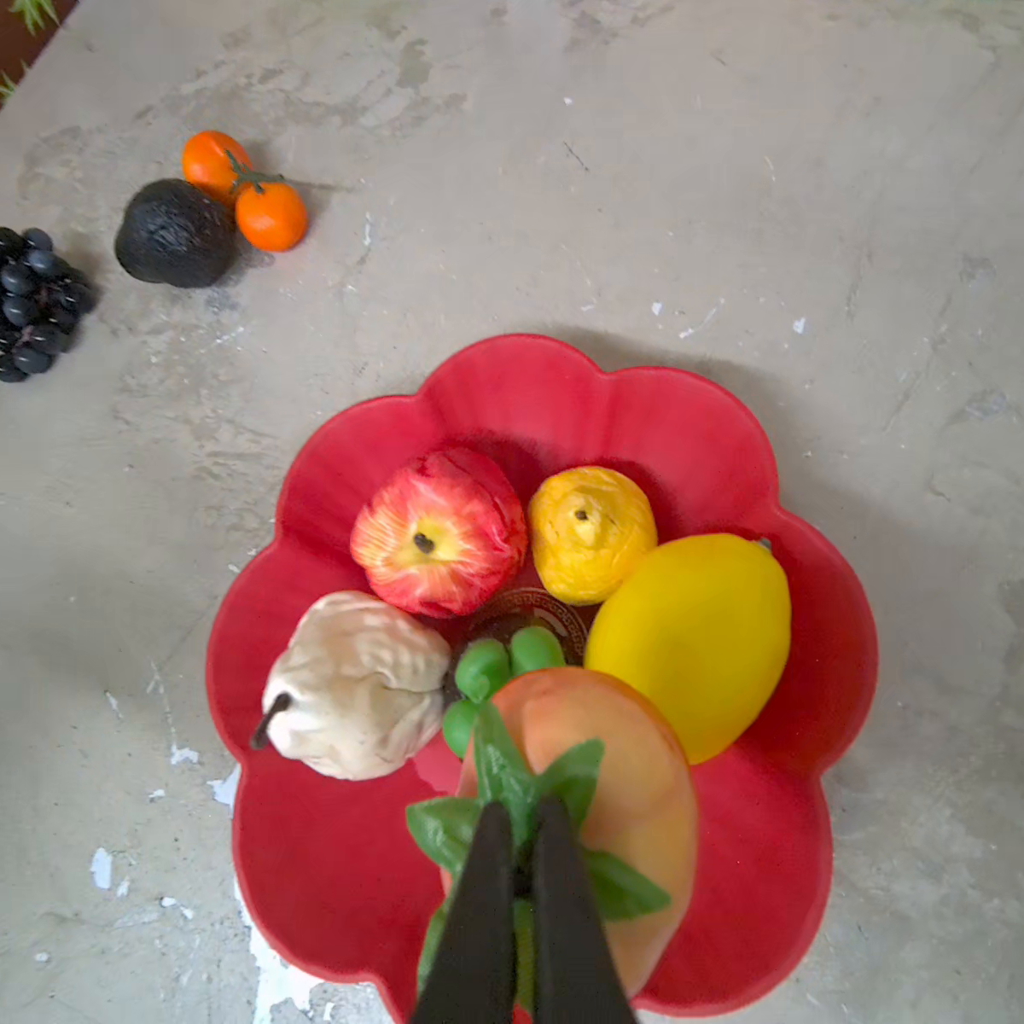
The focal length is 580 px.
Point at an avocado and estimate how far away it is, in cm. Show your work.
Pixel: (175, 240)
Edge pixels: (163, 281), (195, 186)
Apparent span = √((195 - 163)² + (281 - 186)²) = 100 px
Actual span ≈ 5.8 cm
Depth = focal length × actual span / apparent span = 580 × 5.8 / 100 = 33.6 cm
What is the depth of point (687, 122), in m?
0.348
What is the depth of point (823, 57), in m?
0.342
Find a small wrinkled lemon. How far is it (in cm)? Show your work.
Pixel: (590, 506)
Edge pixels: (532, 549), (653, 518)
Apparent span = √((653 - 532)² + (549 - 518)²) = 125 px
Actual span ≈ 5.0 cm
Depth = focal length × actual span / apparent span = 580 × 5.0 / 125 = 23.2 cm
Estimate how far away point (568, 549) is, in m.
0.228
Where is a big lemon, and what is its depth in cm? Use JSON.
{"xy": [693, 631], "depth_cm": 19.1}
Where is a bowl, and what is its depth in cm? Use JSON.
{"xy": [340, 887], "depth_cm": 22.0}
